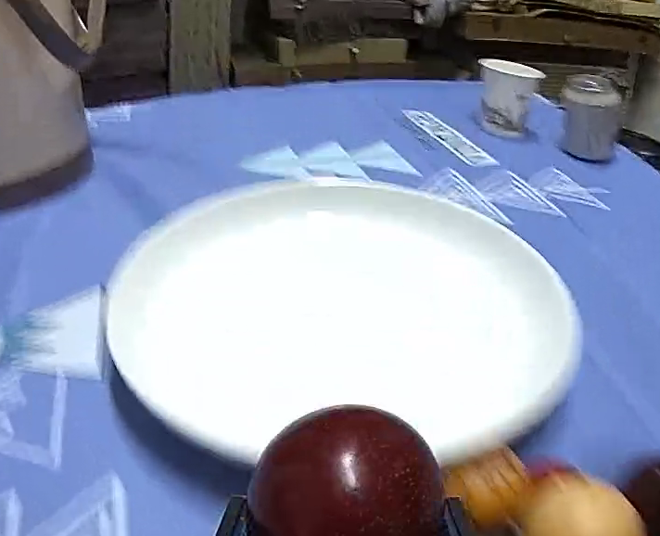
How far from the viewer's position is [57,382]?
28.8cm

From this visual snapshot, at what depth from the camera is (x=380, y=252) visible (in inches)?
15.40

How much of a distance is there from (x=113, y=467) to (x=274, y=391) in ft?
0.291

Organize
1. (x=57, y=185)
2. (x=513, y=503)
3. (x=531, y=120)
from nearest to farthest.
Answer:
(x=513, y=503)
(x=57, y=185)
(x=531, y=120)

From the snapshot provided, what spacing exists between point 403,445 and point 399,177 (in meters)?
0.438

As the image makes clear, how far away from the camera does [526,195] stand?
508mm

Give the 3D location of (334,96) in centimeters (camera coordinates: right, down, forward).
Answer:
(0.5, -23.1, 74.3)

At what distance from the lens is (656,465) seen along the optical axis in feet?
0.674

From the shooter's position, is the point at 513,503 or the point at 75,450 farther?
the point at 75,450

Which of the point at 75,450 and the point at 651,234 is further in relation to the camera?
the point at 651,234

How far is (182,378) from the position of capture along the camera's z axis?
0.914 feet

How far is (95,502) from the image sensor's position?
0.223m

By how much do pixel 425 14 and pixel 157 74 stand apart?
0.720 m

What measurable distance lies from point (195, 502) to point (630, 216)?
45.9cm

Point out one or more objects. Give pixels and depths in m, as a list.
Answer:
- small jar (590,117): 0.575 m
- white plate (250,292): 0.350 m
- tall beige thermos (0,24): 0.400 m
- dark red plum (347,504): 0.094 m
- paper cup (508,95): 0.621 m

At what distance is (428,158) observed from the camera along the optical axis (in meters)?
0.570

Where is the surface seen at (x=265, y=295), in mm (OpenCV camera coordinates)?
(-39, 16, 349)

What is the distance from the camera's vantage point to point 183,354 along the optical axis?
0.968 ft
